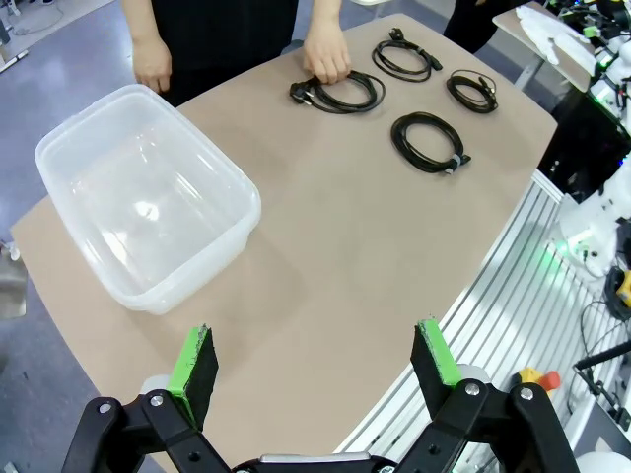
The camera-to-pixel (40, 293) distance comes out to 419 millimetres.
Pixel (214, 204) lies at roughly 517 millimetres from the camera.
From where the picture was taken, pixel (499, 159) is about 696 millimetres away.
